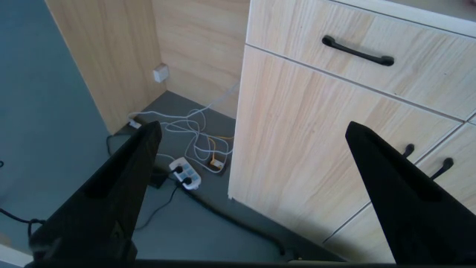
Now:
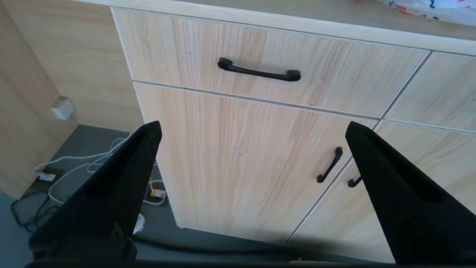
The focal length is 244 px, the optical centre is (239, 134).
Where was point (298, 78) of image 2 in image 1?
[391, 64]
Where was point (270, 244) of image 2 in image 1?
[307, 240]
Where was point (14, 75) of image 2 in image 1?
[138, 37]
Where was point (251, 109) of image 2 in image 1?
[336, 88]
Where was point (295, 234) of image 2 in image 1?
[336, 234]
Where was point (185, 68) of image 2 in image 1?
[293, 39]
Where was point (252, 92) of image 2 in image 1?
[343, 71]
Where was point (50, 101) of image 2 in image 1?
[154, 64]
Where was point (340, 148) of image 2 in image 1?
[412, 145]
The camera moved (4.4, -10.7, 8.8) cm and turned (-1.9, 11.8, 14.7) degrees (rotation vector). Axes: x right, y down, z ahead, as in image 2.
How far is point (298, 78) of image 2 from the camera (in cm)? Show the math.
Match in image 1: (391, 64)
Lens distortion: small
With the camera's turn undone = (391, 64) rotated by (1.9, -11.8, -14.7) degrees = (309, 34)
Disparity in y = 34 − 78 = -44 px
Pixels from centre = 34 − 134 = -100 px
Depth = (focal length × move down − pixels from centre × move ahead) ÷ disparity = (244 × (-10.7) − (-100) × 8.8) ÷ (-44) = (-2610.8 − (-880)) ÷ (-44) = -1730.8 ÷ (-44) = 39.3 cm
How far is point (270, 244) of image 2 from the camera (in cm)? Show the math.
Match in image 1: (307, 240)
Lens distortion: small
With the camera's turn undone = (307, 240) rotated by (1.9, -11.8, -14.7) degrees = (277, 213)
Disparity in y = 213 − 244 = -31 px
Pixels from centre = 213 − 134 = 79 px
Depth = (focal length × move down − pixels from centre × move ahead) ÷ disparity = (244 × (-10.7) − 79 × 8.8) ÷ (-31) = (-2610.8 − 695.2) ÷ (-31) = -3306 ÷ (-31) = 106.6 cm
